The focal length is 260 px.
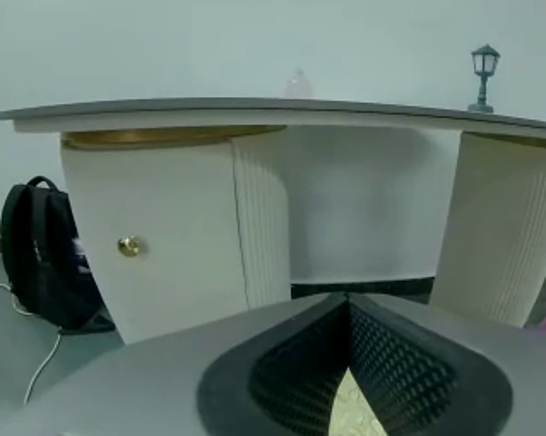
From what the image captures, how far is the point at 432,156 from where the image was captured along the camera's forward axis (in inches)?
28.67

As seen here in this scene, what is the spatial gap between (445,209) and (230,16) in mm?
982

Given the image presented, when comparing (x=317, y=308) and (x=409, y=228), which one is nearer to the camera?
(x=317, y=308)

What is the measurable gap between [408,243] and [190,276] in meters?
0.791

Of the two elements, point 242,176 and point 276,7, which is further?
point 276,7

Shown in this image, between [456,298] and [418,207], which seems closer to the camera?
[456,298]

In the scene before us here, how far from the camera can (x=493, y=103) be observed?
1.970 ft

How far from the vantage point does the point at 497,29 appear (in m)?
0.489

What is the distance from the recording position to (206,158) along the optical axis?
1.010ft

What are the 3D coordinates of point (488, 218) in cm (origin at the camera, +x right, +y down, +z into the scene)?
(43.2, 1.9, 41.1)

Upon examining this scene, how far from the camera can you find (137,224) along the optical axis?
1.050ft

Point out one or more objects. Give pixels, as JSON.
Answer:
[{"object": "black backpack", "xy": [40, 250]}]

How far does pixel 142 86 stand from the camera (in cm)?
77.2

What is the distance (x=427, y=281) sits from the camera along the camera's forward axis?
92.7cm

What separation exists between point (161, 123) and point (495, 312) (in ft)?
2.352

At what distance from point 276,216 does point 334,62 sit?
0.524 metres

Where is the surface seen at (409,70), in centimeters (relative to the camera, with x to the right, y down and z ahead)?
(40.0, -44.6, 61.9)

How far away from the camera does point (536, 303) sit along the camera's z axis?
910 millimetres
